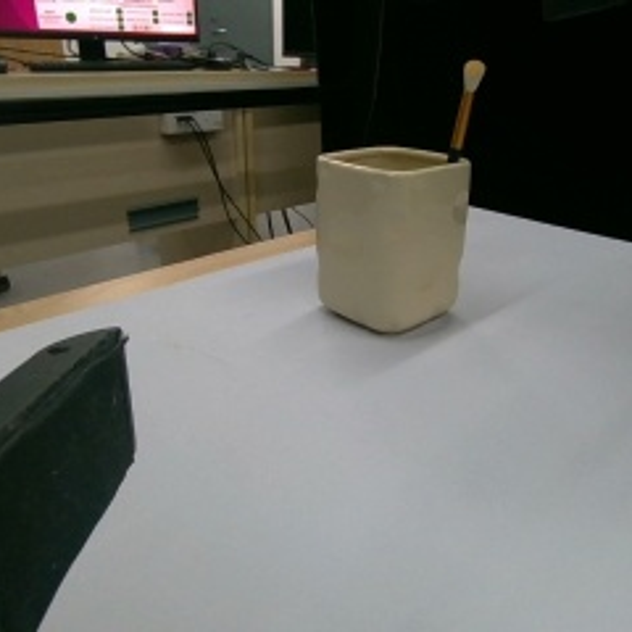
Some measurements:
Prompt: What depth direction, closer to the camera or farther from it, takes the monitor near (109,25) to the cup?
Response: closer

Prompt: is the cup narrow enough for a gripper opening of 5.5 centimetres?
Response: no

Prompt: To get the monitor to the cup, which way does it have to go in the frame: down or up?
Response: down

